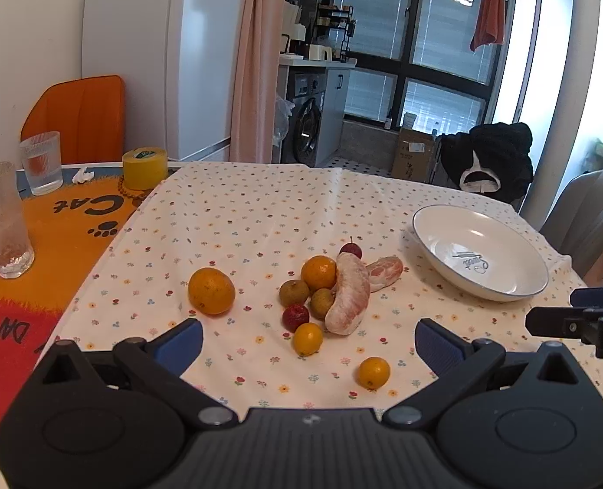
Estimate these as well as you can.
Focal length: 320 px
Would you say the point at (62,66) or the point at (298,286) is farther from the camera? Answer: The point at (62,66)
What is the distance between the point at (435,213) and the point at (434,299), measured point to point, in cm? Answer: Roughly 16.4 cm
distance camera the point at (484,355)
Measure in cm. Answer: Roughly 7.8 cm
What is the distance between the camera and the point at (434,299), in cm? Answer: Roughly 33.1 cm
